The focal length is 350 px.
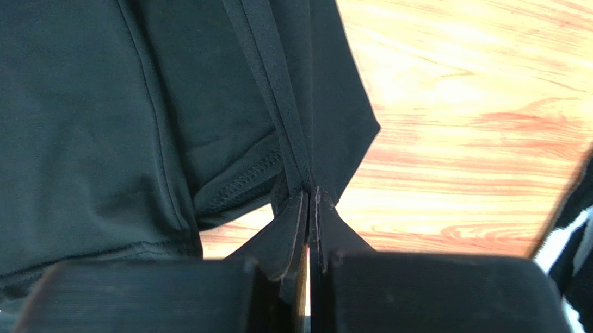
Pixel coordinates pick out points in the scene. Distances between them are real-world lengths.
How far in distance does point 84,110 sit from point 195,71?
63 millimetres

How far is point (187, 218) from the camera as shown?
0.21 metres

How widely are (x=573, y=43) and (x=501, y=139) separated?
7.6cm

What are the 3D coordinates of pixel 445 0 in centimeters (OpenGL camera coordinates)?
(8.8, 9.8, -20.0)

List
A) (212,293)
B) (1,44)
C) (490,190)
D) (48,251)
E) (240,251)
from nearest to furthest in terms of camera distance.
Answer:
(212,293) < (240,251) < (1,44) < (48,251) < (490,190)

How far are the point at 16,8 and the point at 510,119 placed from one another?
0.954ft

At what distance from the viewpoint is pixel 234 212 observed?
0.727ft

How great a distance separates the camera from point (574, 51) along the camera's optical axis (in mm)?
223

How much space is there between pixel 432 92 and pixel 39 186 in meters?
0.24

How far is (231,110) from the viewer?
20.3 cm

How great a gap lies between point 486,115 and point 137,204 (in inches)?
8.93

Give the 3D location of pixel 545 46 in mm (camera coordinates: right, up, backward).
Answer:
(162, 78, -218)

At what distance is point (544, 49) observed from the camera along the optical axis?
0.22 m

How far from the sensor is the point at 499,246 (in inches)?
10.47

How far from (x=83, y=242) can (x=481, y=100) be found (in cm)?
26.2

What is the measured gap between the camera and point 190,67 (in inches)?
7.62

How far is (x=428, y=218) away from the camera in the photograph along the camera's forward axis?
24.8cm

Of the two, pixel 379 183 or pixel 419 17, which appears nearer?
pixel 419 17

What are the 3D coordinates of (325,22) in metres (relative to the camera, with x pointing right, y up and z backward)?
(0.016, 0.080, -0.192)

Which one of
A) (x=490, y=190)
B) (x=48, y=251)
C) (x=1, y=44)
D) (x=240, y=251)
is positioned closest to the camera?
(x=240, y=251)

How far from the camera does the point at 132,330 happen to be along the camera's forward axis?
31 millimetres

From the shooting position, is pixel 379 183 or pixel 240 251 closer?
pixel 240 251
